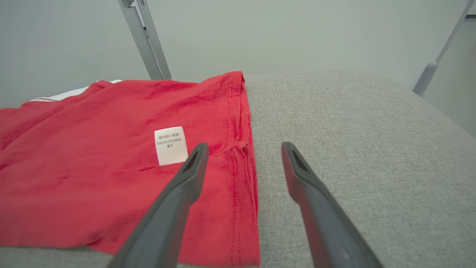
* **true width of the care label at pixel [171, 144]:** 27mm.
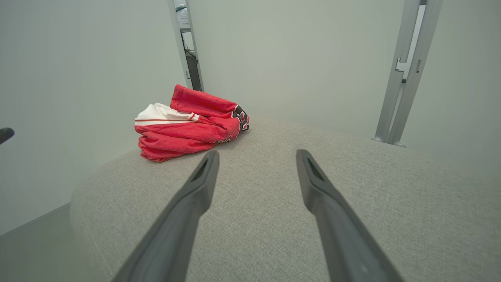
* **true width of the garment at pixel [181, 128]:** 156mm.
